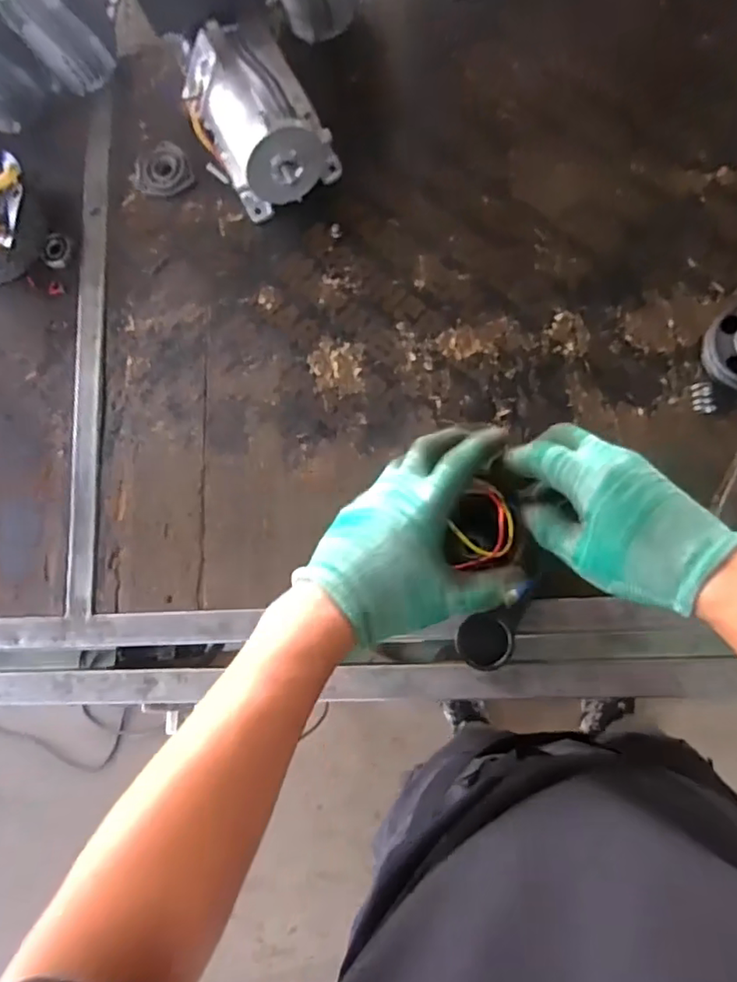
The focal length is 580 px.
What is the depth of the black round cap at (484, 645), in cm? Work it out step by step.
Endpoints: (455, 641), (514, 641)
Physical span ≈ 5.7 cm
Apparent span = 514 − 455 = 59 px
Depth = focal length × physical span ÷ apparent span = 580 × 5.7 ÷ 59 = 56.0 cm
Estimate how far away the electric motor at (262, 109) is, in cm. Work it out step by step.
Endpoints: (200, 29), (302, 199)
Physical span ≈ 21.7 cm
Apparent span = √((302 − 200)² + (199 − 29)²) = 198 px
Depth = focal length × physical span ÷ apparent span = 580 × 21.7 ÷ 198 = 63.6 cm
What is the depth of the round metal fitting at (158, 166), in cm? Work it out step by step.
Endpoints: (133, 185), (188, 159)
Physical span ≈ 7.4 cm
Apparent span = √((188 − 133)² + (185 − 159)²) = 61 px
Depth = focal length × physical span ÷ apparent span = 580 × 7.4 ÷ 61 = 70.4 cm
